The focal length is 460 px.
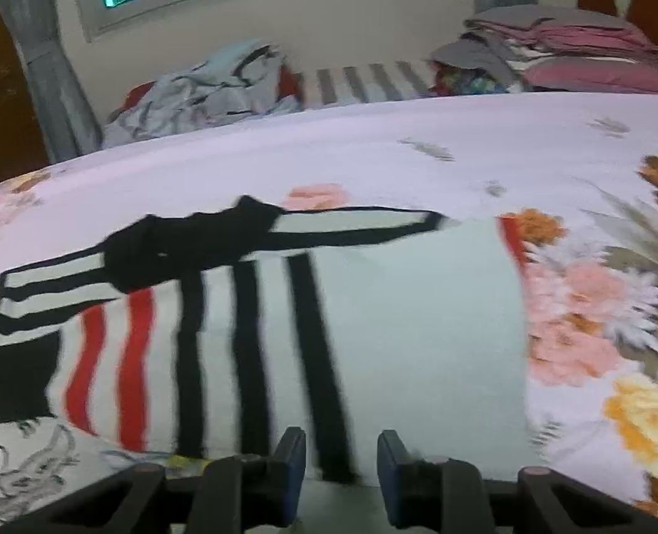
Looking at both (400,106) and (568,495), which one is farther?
(400,106)

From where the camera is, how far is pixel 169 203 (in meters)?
0.42

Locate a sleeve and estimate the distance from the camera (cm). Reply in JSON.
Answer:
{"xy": [189, 255], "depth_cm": 34.4}

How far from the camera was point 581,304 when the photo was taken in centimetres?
25.8

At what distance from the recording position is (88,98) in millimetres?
1740

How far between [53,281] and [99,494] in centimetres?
34.3

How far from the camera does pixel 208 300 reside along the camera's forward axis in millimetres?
293

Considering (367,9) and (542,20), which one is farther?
(367,9)

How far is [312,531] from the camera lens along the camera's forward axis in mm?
171

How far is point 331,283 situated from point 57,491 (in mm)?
207

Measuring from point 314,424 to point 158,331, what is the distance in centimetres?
12.3

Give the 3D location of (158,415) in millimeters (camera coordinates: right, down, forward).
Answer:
(-93, 78, 230)

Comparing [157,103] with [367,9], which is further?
[367,9]

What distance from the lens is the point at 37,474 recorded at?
211 mm

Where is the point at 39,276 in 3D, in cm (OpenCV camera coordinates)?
(-26.1, 0.0, 36.2)

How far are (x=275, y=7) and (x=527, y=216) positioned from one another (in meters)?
1.65

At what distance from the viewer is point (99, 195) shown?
1.529ft

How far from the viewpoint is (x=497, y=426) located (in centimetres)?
19.7
